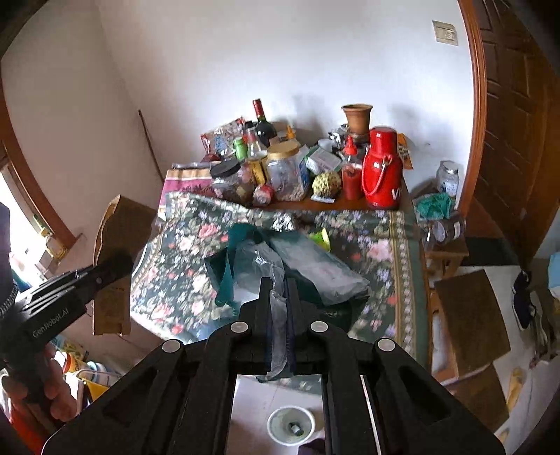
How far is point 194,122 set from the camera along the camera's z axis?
0.864 meters

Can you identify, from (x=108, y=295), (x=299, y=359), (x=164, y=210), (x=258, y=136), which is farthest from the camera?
(x=164, y=210)

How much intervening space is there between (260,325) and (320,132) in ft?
2.653

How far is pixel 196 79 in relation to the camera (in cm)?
70.7

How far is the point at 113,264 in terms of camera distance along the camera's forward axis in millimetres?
123

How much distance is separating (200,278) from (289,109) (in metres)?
0.662

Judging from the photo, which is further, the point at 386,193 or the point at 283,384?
the point at 386,193

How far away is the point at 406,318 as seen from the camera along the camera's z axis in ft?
0.954

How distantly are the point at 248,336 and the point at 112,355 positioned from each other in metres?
1.183

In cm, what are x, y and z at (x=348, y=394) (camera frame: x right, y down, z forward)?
(2.1, 4.6, 4.5)

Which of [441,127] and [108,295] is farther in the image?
[441,127]

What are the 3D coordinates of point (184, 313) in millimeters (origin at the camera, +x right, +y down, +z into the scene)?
(-196, 182, 424)

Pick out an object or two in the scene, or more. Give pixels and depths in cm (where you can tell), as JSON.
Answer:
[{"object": "red thermos", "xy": [382, 168], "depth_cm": 41.8}, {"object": "paper bag", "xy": [118, 221]}]

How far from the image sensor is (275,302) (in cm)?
10.2

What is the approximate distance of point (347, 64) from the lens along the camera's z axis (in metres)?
0.533

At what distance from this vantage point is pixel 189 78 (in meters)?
0.706

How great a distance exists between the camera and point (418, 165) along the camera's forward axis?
69.0 cm

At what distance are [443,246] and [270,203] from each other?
2.237ft
